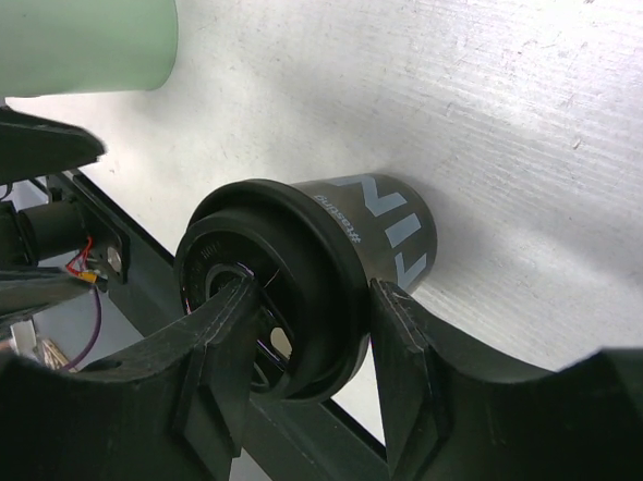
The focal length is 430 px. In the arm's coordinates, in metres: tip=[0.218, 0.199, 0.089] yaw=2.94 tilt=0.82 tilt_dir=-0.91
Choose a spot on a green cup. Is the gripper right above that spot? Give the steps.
Green cup: at (61, 24)
Where the gripper would land: (308, 272)
Offset right in the image ≈ -0.212 m
Offset up in the image ≈ 0.087 m
Image right, in the arm's axes = (cos(yaw), sin(yaw)) = (cos(2.94), sin(2.94)) = (-0.980, 0.200)
Image up, in the arm's axes = (-sin(yaw), cos(yaw)) = (-0.200, -0.980)
Move = offset right · image right + offset up · image up = -0.212 · (-0.980, 0.200) + 0.087 · (-0.200, -0.980) = (0.190, -0.128) m
New position = tip + move = (0.218, 0.199) + (0.190, -0.128) = (0.408, 0.071) m
Distance to move = √(0.190² + (-0.128)²) = 0.229 m
Lined up (within 0.02 m)? 0.229 ≥ 0.02, so no
